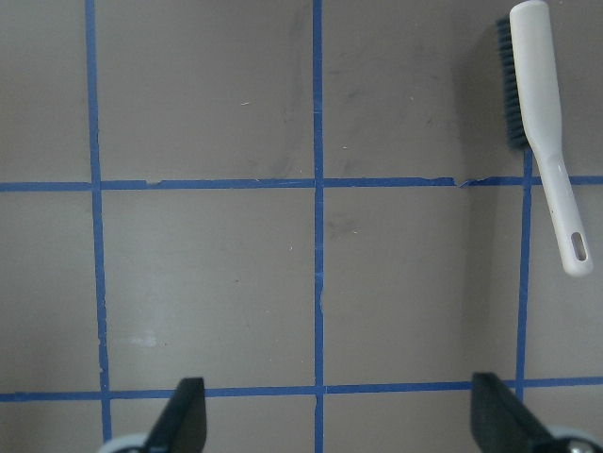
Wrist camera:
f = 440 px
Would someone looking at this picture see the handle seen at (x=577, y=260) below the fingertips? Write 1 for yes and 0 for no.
0.

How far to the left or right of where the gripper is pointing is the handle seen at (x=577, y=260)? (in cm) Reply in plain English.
24.6 centimeters to the right to line up with the handle seen at (x=577, y=260).

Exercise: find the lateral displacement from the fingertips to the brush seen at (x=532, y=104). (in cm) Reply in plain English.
Something like 21.4 centimeters to the right.

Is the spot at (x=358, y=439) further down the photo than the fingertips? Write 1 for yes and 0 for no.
1.

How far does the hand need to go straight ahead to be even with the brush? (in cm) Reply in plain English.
About 29.5 centimeters.

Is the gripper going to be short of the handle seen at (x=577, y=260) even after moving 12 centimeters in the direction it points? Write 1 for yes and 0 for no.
1

